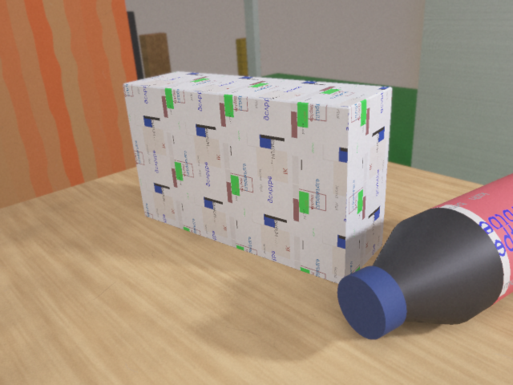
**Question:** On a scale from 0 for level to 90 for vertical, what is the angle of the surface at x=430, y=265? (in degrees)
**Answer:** Around 43°.

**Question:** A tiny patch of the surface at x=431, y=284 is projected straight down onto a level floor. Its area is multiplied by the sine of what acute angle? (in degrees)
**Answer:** Around 27°.

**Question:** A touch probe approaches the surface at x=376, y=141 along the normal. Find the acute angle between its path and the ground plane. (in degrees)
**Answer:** Around 0°.

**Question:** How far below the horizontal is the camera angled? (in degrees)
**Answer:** Around 24°.

